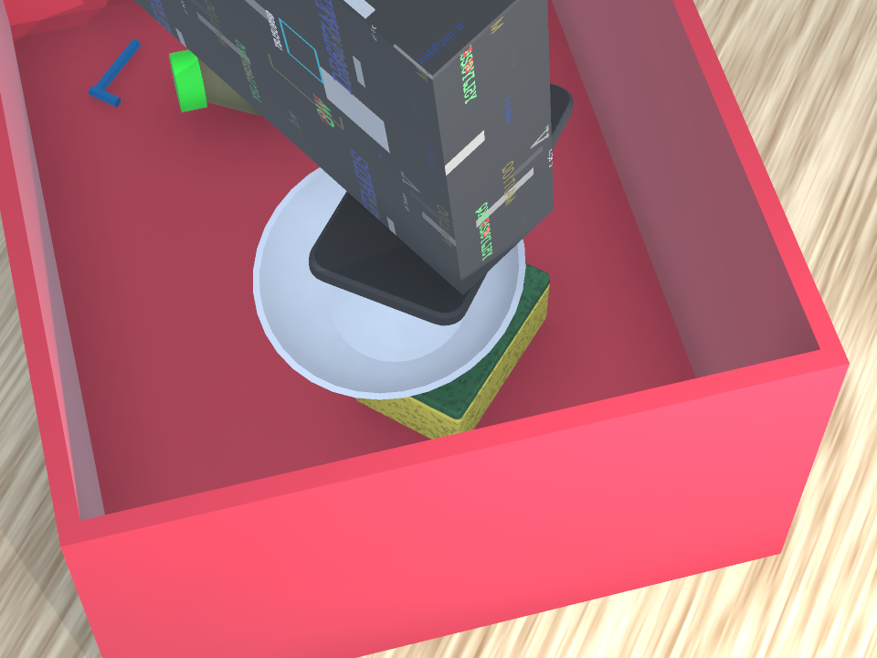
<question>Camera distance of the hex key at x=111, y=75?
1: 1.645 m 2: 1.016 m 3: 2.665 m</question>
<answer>2: 1.016 m</answer>
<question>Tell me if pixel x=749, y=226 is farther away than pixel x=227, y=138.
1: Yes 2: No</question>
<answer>2: No</answer>
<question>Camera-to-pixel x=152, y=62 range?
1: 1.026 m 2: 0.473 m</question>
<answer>1: 1.026 m</answer>
